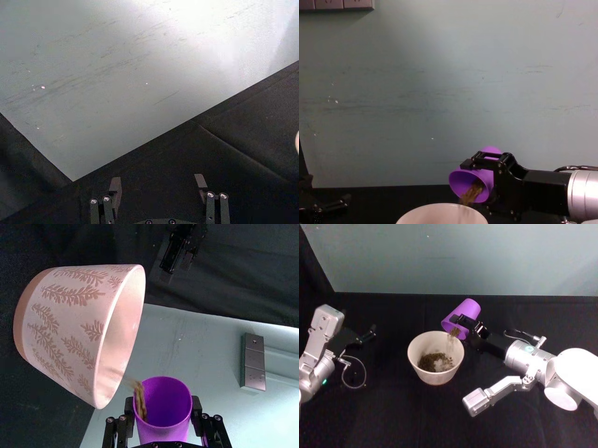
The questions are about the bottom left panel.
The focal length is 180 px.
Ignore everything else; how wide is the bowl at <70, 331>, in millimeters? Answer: 96 mm or so.
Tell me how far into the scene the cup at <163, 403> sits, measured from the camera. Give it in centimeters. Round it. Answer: 17 cm from the camera.
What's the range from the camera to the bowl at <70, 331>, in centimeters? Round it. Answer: 12 cm.
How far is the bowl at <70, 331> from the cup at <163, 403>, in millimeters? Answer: That's roughly 107 mm.
